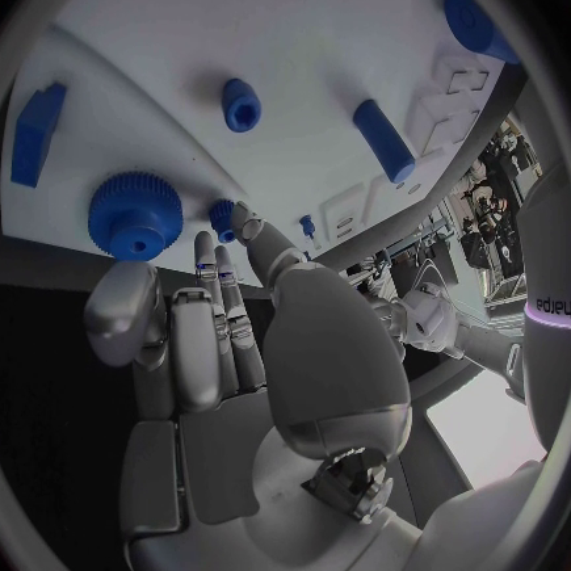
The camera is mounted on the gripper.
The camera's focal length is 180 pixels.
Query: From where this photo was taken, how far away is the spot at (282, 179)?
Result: 122 mm
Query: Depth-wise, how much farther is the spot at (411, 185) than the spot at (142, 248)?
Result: 110 mm
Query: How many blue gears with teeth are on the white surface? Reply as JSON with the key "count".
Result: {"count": 2}
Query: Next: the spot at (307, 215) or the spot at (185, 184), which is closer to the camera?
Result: The spot at (185, 184)
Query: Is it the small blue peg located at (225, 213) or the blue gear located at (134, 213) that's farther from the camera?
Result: The small blue peg
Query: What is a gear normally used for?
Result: A gear is used to pass turning motion from one part of a machine to another.
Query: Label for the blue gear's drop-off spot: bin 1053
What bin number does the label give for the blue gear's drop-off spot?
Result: Bin 1053
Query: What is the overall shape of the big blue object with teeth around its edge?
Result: Round, like a toothed wheel
